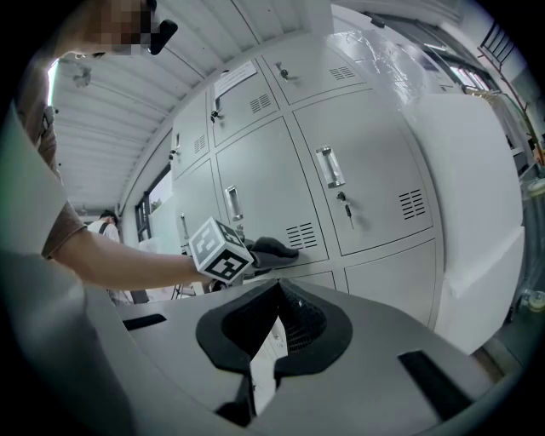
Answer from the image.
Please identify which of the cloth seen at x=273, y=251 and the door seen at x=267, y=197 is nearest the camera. The cloth
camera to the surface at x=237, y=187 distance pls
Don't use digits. Thirty-eight centimetres
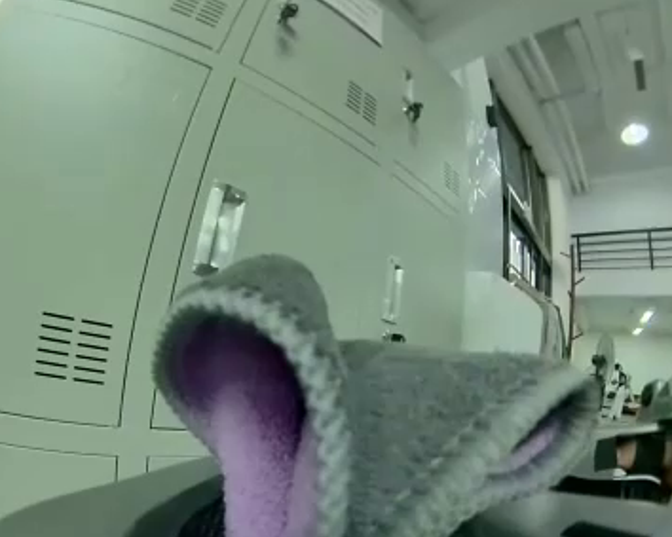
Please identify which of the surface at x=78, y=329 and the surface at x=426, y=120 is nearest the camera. The surface at x=78, y=329
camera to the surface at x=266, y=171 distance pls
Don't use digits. Thirty-four centimetres
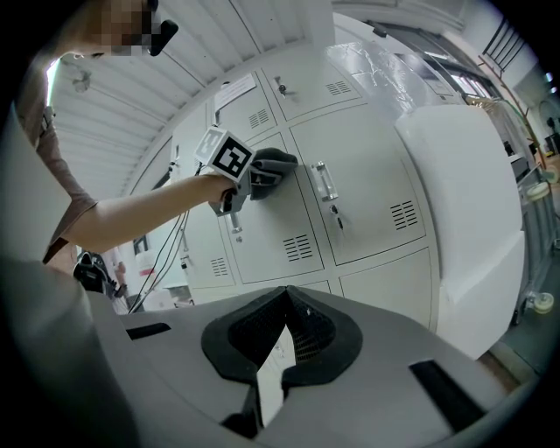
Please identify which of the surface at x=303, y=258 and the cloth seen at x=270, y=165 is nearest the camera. The cloth seen at x=270, y=165
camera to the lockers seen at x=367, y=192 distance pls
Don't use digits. Twenty-nine centimetres
